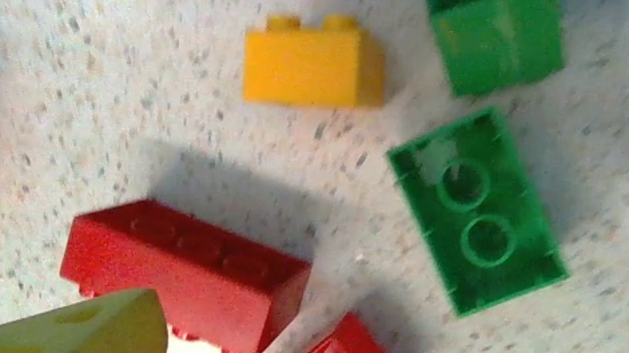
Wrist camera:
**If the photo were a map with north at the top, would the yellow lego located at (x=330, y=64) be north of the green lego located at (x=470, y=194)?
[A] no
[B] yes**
[B]

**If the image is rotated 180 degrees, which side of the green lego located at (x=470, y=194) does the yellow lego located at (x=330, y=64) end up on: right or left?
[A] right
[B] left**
[A]

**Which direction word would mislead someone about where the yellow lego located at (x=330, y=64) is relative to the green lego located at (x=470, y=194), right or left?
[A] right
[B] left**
[A]

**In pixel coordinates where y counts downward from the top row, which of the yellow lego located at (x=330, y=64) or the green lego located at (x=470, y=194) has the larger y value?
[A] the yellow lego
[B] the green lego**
[B]

